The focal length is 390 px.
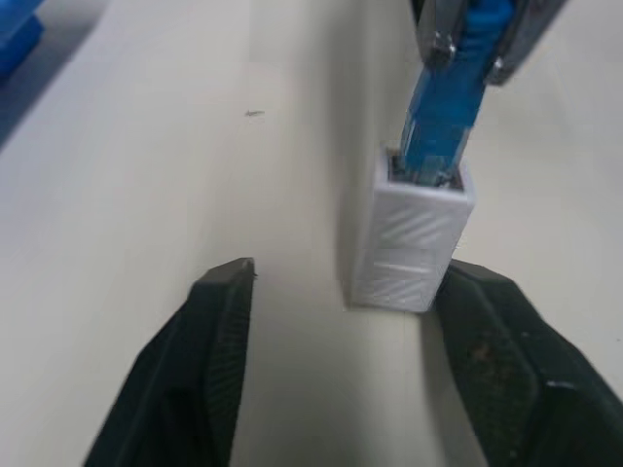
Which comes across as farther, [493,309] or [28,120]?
[28,120]

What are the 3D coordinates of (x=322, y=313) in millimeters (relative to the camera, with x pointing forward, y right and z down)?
(101, 3, 21)

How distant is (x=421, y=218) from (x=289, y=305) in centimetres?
4.3

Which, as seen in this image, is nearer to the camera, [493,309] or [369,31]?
[493,309]

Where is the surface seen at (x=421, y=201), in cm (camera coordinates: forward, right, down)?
(7.7, 2.2, -0.7)

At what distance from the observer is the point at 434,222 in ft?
0.26

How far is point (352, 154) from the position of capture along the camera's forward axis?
0.435 ft

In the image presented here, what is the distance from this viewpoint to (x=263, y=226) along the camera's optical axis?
11.7cm

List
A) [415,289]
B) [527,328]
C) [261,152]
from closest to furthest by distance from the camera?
[527,328]
[415,289]
[261,152]

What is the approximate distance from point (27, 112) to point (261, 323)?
12.9 centimetres

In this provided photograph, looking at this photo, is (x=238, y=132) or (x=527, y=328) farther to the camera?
(x=238, y=132)

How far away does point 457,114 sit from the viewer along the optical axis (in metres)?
0.07

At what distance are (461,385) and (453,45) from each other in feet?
0.22

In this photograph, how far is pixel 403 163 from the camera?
77 millimetres

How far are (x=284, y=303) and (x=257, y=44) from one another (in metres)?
0.12

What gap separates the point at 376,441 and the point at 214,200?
0.08 metres

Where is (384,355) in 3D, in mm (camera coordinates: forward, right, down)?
(95, 18, 30)

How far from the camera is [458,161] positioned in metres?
0.07

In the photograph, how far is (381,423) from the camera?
87mm

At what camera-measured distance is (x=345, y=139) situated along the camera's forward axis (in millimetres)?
136

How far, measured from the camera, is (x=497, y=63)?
61 millimetres

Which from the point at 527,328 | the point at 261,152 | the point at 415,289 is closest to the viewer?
the point at 527,328
